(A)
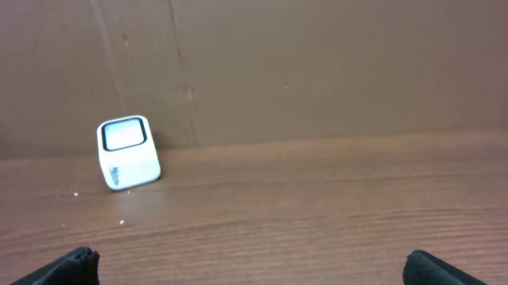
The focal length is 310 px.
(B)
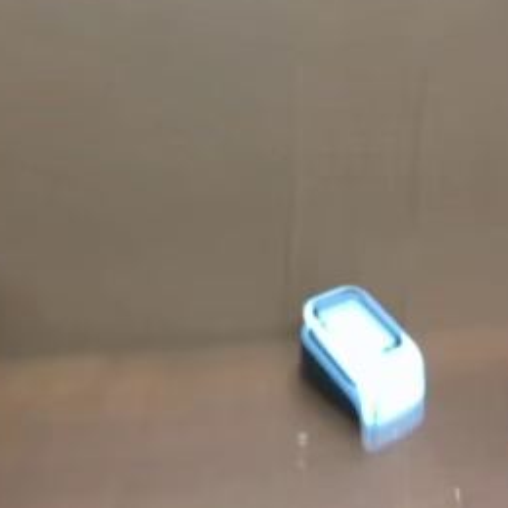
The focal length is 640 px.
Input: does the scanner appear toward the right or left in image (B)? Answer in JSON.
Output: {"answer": "right"}
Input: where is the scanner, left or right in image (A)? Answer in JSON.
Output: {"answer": "left"}
